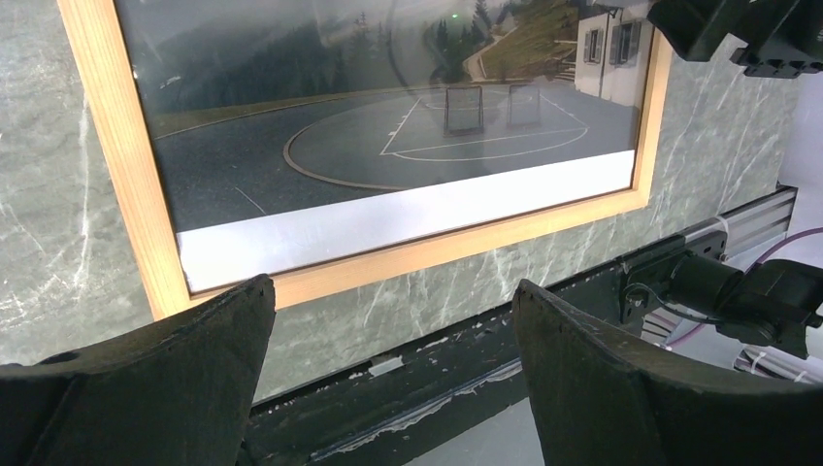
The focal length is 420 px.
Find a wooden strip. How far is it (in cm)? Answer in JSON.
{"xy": [98, 46], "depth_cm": 19.3}
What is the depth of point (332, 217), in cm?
28.5
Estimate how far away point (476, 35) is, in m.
0.296
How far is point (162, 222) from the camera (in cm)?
22.7
